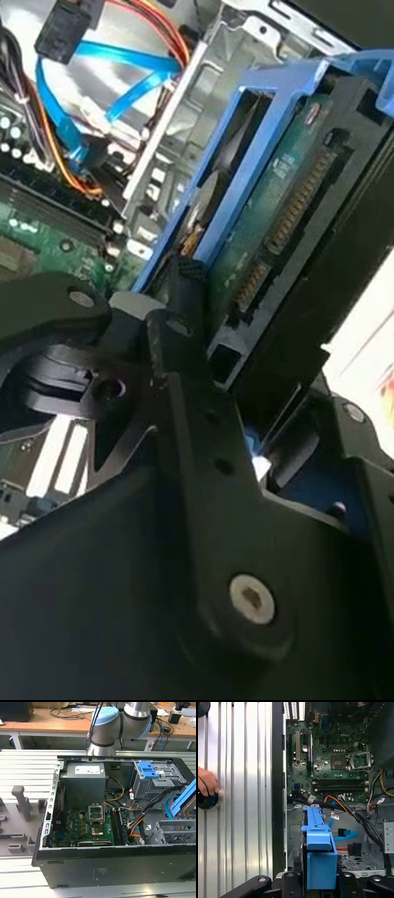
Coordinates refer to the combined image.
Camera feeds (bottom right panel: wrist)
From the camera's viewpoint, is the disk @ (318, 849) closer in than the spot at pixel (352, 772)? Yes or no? Yes
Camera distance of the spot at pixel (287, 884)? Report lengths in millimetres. It's 100 millimetres away.
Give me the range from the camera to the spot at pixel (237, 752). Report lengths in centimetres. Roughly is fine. Approximately 50 centimetres.
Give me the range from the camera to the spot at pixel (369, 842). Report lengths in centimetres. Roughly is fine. 40 centimetres.
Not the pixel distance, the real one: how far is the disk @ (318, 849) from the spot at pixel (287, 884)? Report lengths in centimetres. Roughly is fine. Roughly 3 centimetres.
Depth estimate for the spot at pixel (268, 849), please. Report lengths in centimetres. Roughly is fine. About 47 centimetres.
